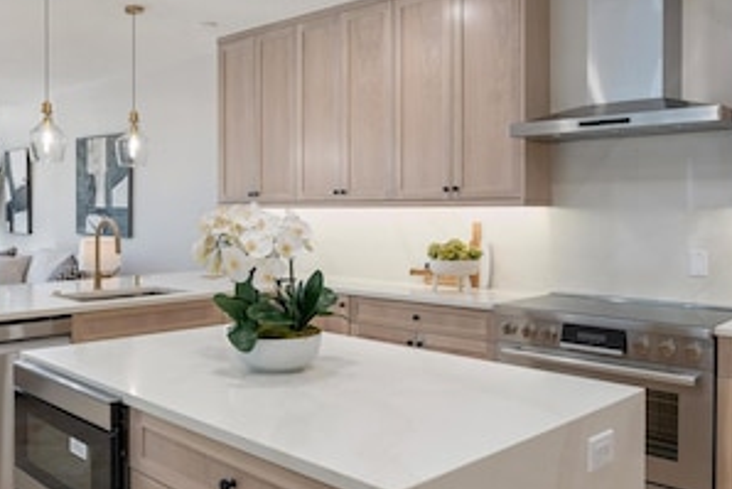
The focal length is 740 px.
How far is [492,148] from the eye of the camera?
3.81m

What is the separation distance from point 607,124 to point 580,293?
0.96 meters

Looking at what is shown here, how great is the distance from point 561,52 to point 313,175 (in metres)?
1.53

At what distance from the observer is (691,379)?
305cm

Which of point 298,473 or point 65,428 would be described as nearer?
point 298,473

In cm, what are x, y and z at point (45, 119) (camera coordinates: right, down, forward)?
(-161, -63, 350)

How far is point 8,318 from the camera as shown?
2.93 metres

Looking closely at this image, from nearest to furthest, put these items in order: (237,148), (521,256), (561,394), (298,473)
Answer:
(298,473) < (561,394) < (521,256) < (237,148)

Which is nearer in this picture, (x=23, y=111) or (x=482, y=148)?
(x=482, y=148)

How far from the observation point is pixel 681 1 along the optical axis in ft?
11.5

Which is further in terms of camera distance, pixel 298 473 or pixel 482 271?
pixel 482 271

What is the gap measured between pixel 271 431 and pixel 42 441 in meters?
0.90

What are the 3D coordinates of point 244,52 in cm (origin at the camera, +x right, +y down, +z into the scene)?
(-82, -129, 486)

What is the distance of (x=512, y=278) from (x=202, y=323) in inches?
65.2

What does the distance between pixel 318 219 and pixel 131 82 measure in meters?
2.42

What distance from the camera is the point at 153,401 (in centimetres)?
165

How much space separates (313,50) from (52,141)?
5.67ft

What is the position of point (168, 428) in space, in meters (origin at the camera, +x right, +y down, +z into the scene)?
(-0.45, 0.41, 1.64)

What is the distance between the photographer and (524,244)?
13.4ft

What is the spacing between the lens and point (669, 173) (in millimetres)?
3625

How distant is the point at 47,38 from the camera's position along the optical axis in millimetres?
4825

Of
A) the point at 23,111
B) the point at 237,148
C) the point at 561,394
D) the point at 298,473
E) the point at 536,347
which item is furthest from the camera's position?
the point at 23,111

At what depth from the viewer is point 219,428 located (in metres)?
1.47
